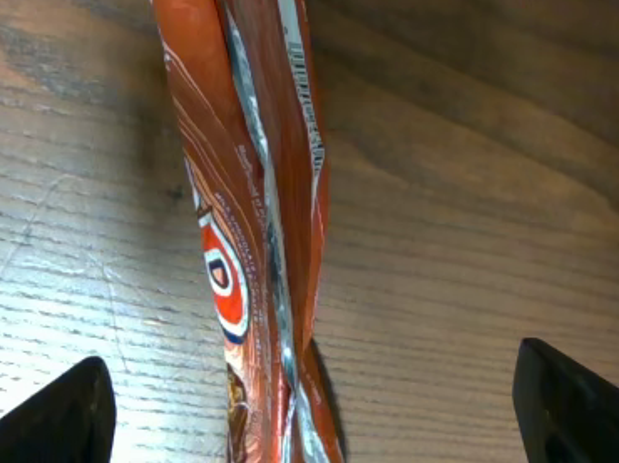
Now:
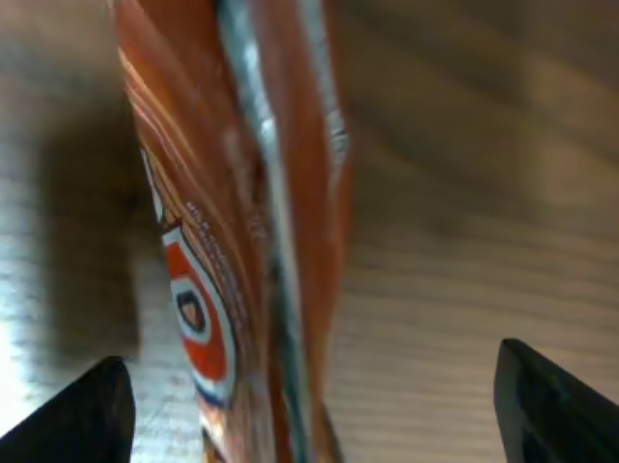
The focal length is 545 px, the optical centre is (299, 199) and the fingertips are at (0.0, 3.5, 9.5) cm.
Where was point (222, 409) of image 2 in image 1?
[240, 344]
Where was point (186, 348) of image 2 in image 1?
[215, 300]
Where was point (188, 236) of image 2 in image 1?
[216, 218]
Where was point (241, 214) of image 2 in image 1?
[251, 201]
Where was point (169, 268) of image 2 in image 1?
[204, 242]
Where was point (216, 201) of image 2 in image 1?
[234, 192]
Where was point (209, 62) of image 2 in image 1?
[228, 104]
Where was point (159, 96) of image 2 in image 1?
[197, 123]
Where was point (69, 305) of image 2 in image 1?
[133, 268]
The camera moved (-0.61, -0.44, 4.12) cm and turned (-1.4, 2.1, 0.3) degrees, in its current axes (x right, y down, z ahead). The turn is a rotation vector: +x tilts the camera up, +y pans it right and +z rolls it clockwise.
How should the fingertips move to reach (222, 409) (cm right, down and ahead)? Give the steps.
In image 1: (240, 344)
Lens distortion: small
With the camera's turn undone = (240, 344) rotated by (1.4, -2.1, -0.3) degrees = (221, 331)
Disparity in y = 331 - 409 = -78 px
Pixels from centre = 331 - 199 = 132 px
Depth = (focal length * move down - pixels from centre * move ahead) / disparity = (545 * (-0.44) - 132 * 4.12) / (-78) = (-239.8 - 543.84) / (-78) = -783.64 / (-78) = 10.0 cm
Right of the camera = (x - centre x) * depth / focal length = (222 - 299) * 10.0 / 545 = -1.4 cm
Down from the camera = (y - centre y) * depth / focal length = (409 - 199) * 10.0 / 545 = 3.9 cm
From the fingertips = (right, down, depth) - fingertips = (-1.4, 3.9, 10.0) - (0.0, 3.5, 9.5) = (-1.4, 0.4, 0.5) cm
Would the fingertips close on that exact spot? yes
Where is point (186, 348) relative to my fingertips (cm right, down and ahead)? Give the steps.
In image 1: (215, 300)
Lens distortion: small
With the camera's turn undone = (215, 300) rotated by (1.4, -2.1, -0.3) degrees = (195, 287)
Disparity in y = 287 - 348 = -61 px
Pixels from centre = 287 - 199 = 88 px
Depth = (focal length * move down - pixels from centre * move ahead) / disparity = (545 * (-0.44) - 88 * 4.12) / (-61) = (-239.8 - 362.56) / (-61) = -602.36 / (-61) = 9.9 cm
Right of the camera = (x - centre x) * depth / focal length = (186 - 299) * 9.9 / 545 = -2.1 cm
Down from the camera = (y - centre y) * depth / focal length = (348 - 199) * 9.9 / 545 = 2.7 cm
From the fingertips = (right, down, depth) - fingertips = (-2.1, 2.7, 9.9) - (0.0, 3.5, 9.5) = (-2.1, -0.8, 0.4) cm
Would the fingertips close on that exact spot? maybe
